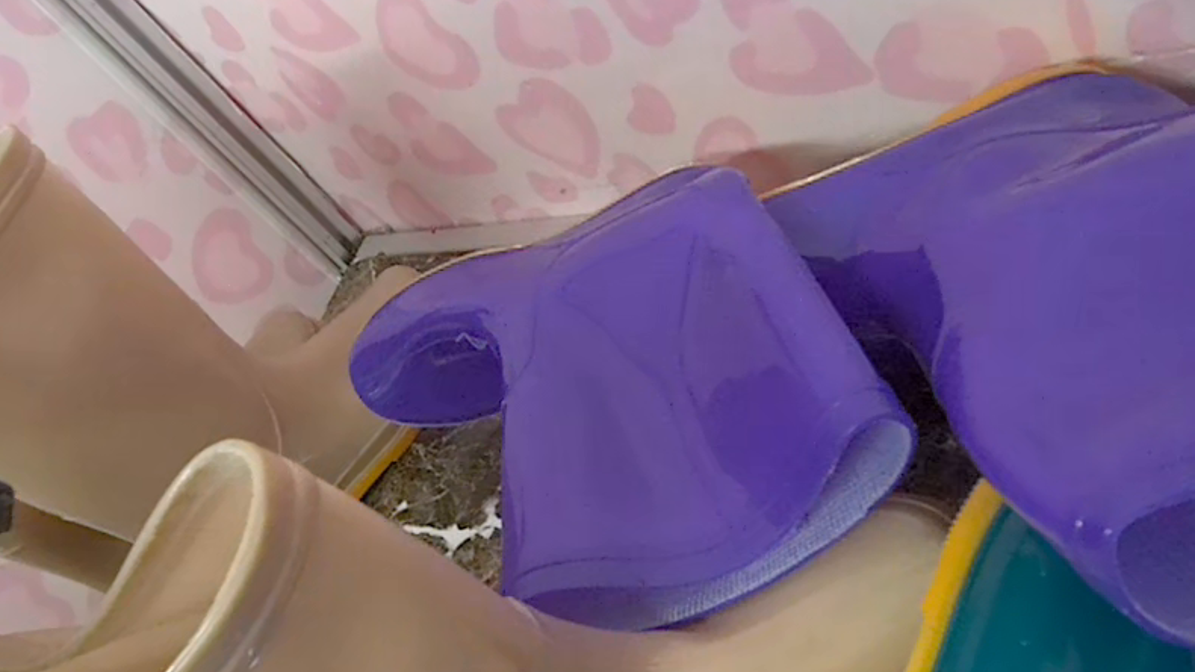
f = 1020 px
Query: Suppose the beige boot at (34, 357) stays put and the purple rain boot at (710, 433) gets nudged toward it. Seen from the camera, does the purple rain boot at (710, 433) slide right or left?
Result: Left.
Query: Would turning the camera left reduce the error in centring the beige boot at (34, 357)?
Result: Yes.
